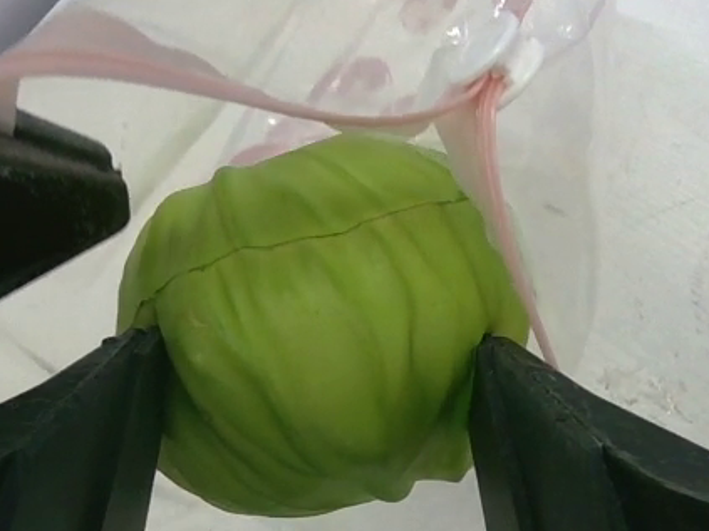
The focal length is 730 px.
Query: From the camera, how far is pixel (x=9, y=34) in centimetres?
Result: 53.9
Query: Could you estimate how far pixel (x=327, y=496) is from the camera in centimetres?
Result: 14.2
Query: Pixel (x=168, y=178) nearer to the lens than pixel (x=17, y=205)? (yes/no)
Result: No.
